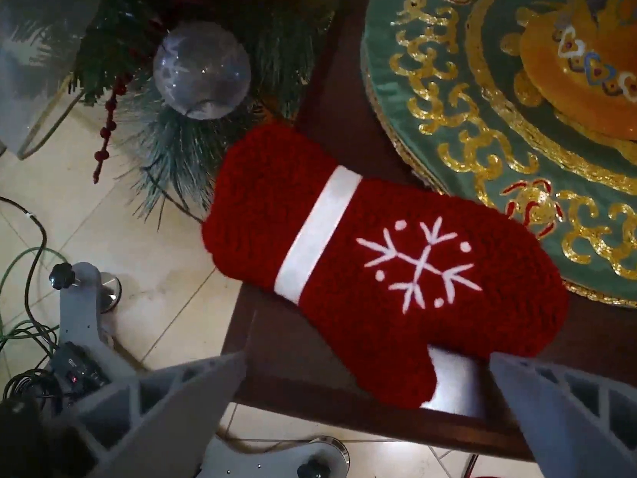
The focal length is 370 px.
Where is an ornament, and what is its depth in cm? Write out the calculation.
Position in the image: (202, 73)
Endpoints: (161, 44), (243, 98)
Span in pixels = √((243 − 161)² + (98 − 44)²) = 98 px
Actual span ≈ 7.4 cm
Depth = focal length × actual span ÷ span in pixels = 370 × 7.4 ÷ 98 = 27.9 cm
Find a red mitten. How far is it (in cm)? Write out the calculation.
Position in the image: (393, 269)
Endpoints: (210, 213), (543, 347)
Span in pixels = √((543 − 210)² + (347 − 213)²) = 359 px
Actual span ≈ 12.2 cm
Depth = focal length × actual span ÷ span in pixels = 370 × 12.2 ÷ 359 = 12.6 cm
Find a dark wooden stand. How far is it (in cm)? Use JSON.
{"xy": [284, 370], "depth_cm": 13.2}
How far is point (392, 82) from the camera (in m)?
0.17
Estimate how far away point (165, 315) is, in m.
0.83
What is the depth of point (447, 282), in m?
0.12
